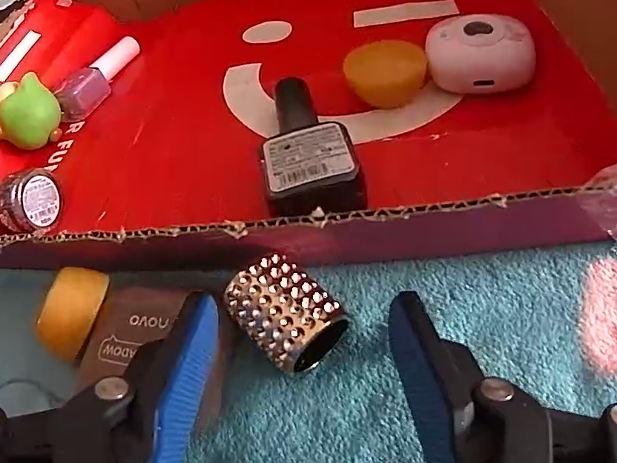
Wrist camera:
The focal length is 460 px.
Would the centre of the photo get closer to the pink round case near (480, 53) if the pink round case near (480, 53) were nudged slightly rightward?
no
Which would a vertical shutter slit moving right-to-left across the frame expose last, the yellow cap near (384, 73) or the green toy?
the green toy
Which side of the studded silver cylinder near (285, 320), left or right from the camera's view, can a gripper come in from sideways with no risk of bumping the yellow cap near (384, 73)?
left
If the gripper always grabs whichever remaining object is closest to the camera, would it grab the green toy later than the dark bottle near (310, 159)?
yes
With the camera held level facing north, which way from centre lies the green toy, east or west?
west
